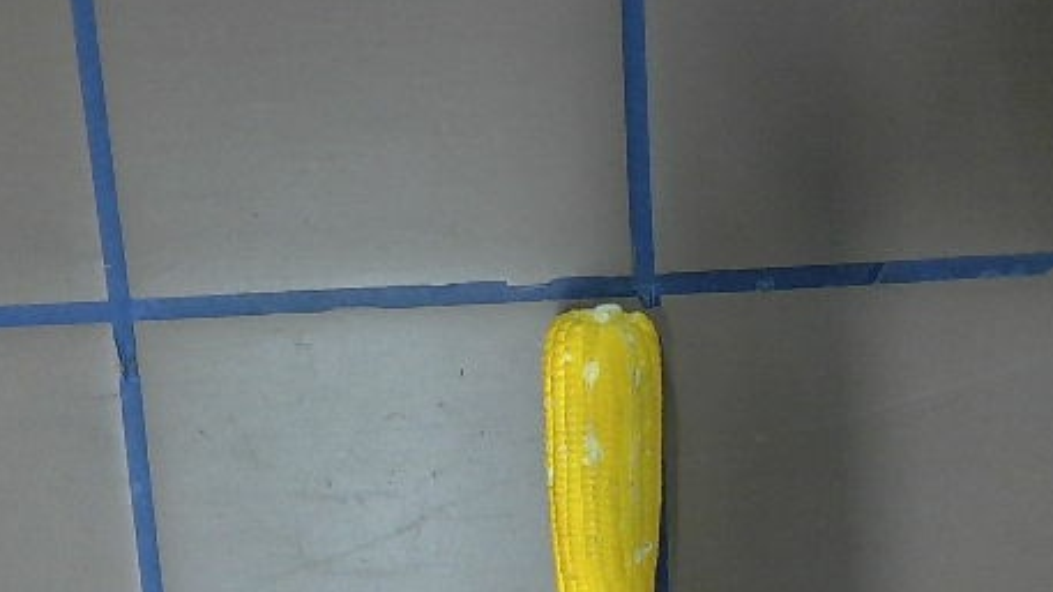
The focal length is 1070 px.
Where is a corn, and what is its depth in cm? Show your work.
Location: (604, 367)
Edge pixels: (551, 510), (660, 510)
Apparent size = 660 - 551 = 109 px
Physical size ≈ 4.6 cm
Depth = focal length * physical size / apparent size = 1070 * 4.6 / 109 = 45.2 cm
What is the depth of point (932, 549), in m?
0.493
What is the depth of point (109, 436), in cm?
49.4
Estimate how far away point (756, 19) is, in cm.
45.6
